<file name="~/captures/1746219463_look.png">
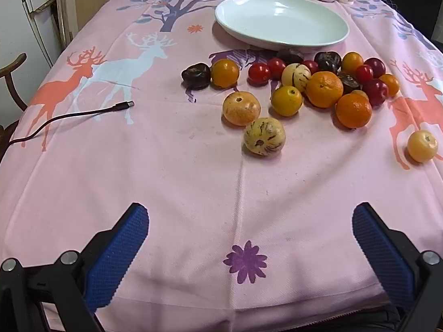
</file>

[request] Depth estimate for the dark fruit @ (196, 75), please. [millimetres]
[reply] I'd estimate 320 mm.
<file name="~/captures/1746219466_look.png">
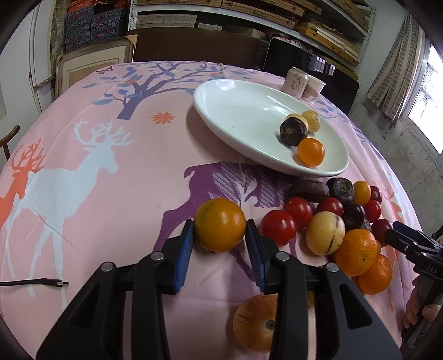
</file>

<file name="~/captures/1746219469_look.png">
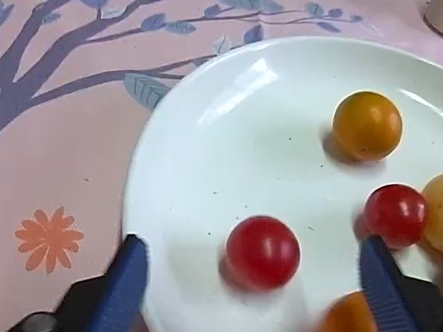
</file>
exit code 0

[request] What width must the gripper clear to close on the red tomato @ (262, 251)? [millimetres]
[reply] I'd put it at 29 mm.
